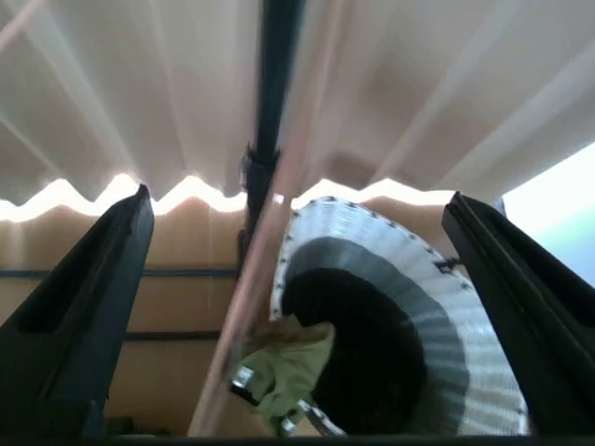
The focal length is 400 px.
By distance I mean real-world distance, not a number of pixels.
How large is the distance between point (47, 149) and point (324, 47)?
59.7 cm

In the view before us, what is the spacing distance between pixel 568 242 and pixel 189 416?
93.7cm

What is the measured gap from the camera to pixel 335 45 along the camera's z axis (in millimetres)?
688

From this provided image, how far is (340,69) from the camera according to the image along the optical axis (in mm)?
754

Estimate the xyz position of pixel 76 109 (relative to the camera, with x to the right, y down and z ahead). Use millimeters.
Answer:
(-406, -208, 707)

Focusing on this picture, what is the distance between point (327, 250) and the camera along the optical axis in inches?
33.29

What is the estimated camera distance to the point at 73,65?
60.8 centimetres

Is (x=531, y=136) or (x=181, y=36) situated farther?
(x=531, y=136)

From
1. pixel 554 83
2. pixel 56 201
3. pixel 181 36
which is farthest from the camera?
pixel 56 201

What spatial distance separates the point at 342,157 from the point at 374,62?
323 mm

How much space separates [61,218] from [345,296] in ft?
2.37

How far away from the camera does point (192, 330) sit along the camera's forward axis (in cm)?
95.9

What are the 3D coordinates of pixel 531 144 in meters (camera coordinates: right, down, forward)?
(0.519, -0.176, 0.928)

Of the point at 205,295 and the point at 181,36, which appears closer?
the point at 181,36

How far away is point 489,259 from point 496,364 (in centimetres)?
55.5

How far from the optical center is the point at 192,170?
99.1 centimetres

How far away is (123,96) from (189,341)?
0.58m

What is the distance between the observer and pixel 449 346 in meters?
0.76

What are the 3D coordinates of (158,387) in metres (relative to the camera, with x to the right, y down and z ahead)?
(-0.326, 0.383, 0.914)

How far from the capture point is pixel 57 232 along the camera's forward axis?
0.95 metres

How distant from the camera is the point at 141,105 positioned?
0.73m

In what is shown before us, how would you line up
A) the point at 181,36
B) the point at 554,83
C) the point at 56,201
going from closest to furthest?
the point at 181,36, the point at 554,83, the point at 56,201
